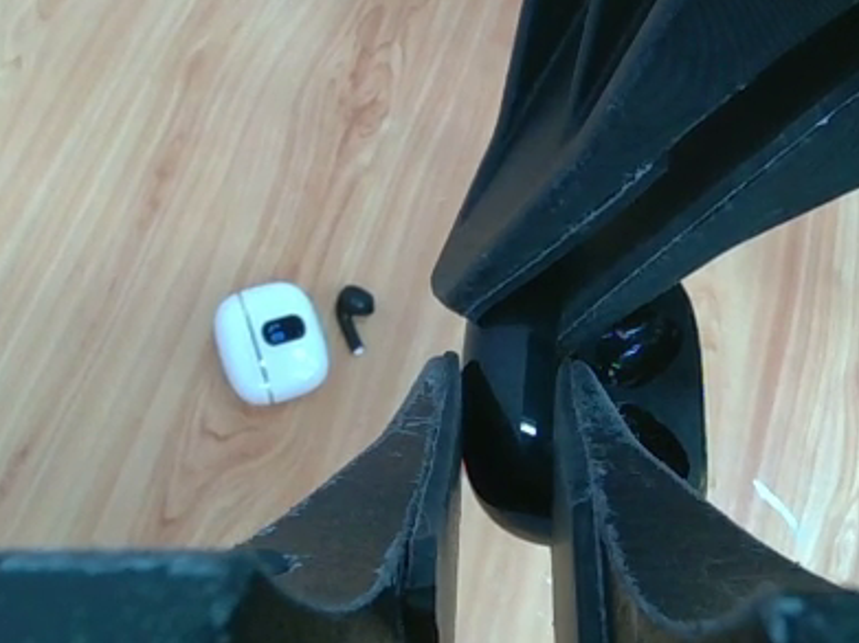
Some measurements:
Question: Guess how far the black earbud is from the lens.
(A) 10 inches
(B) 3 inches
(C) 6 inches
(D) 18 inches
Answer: (D) 18 inches

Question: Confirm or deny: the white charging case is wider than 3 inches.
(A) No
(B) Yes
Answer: (A) No

